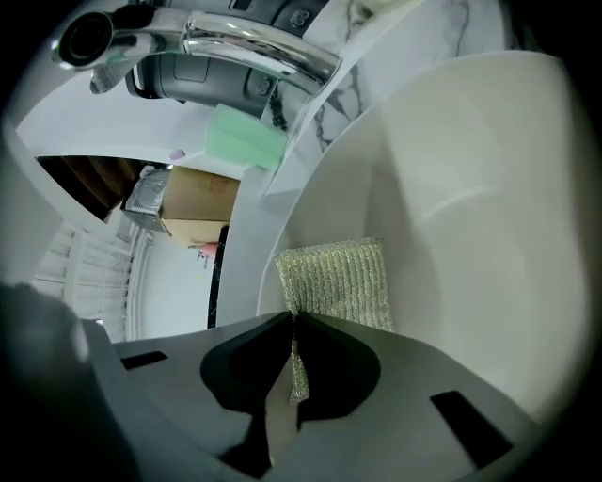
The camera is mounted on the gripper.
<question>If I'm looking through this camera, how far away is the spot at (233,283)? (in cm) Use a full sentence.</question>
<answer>Along the camera's viewing axis, the spot at (233,283) is 18.4 cm out.</answer>
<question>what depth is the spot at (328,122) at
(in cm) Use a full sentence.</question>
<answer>The depth of the spot at (328,122) is 10.2 cm.</answer>
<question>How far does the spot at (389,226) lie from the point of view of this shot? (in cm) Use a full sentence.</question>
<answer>The spot at (389,226) sits 12.3 cm from the camera.</answer>
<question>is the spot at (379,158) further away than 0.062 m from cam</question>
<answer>Yes</answer>
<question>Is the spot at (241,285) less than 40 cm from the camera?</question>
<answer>Yes</answer>
